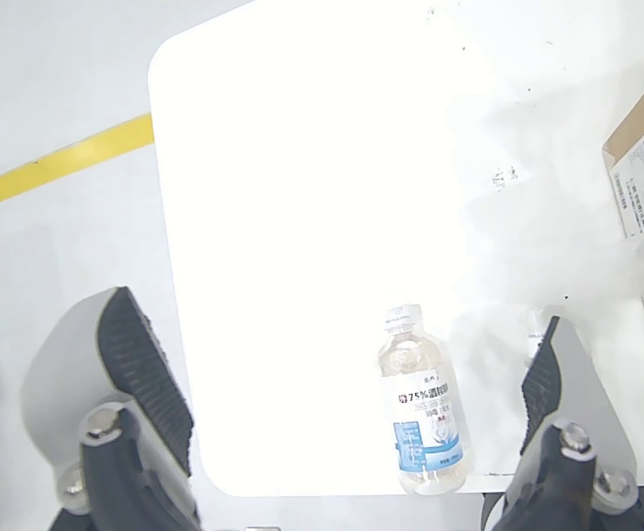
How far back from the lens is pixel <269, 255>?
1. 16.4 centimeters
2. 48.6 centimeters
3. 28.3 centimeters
2
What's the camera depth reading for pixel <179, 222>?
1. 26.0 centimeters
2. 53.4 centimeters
2
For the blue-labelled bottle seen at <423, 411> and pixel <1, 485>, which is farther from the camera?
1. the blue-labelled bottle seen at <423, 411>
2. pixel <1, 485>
2
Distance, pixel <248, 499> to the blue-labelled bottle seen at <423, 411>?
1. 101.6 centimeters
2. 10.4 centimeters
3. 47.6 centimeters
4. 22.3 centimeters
1
